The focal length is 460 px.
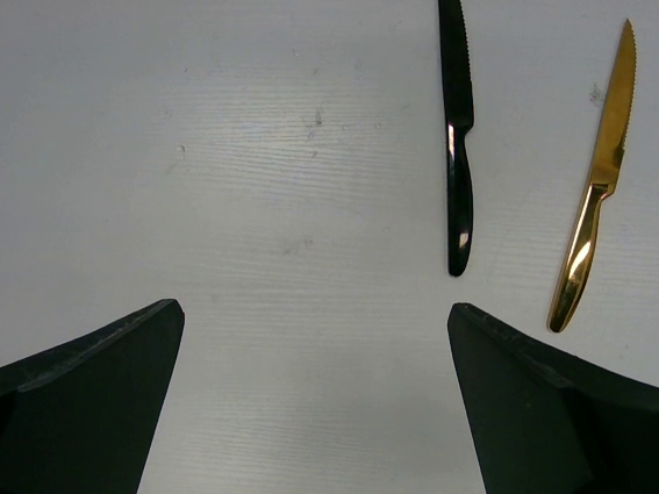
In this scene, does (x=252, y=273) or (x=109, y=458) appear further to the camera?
(x=252, y=273)

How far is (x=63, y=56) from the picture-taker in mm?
320

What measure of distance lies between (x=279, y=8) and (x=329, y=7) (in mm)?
34

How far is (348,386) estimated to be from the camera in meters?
0.311

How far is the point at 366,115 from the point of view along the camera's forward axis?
0.313 metres

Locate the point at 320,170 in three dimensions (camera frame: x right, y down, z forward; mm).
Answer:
(-6, -52, 314)

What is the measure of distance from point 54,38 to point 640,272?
17.27 inches

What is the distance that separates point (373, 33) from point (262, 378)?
0.820 feet

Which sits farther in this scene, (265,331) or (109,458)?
(265,331)

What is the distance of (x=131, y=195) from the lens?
0.317m

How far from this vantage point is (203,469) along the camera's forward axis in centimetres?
31.3

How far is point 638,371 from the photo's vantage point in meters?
0.305

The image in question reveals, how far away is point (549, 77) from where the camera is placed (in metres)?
0.310

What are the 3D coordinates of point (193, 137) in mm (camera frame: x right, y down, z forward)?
(-94, -76, 316)

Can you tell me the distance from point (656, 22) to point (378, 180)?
217 millimetres

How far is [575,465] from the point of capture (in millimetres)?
72

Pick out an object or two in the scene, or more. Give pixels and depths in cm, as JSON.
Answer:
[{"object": "gold knife", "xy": [596, 194], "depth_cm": 30.7}, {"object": "black knife", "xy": [458, 148], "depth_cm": 30.9}]

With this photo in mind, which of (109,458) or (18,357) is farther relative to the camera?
(18,357)
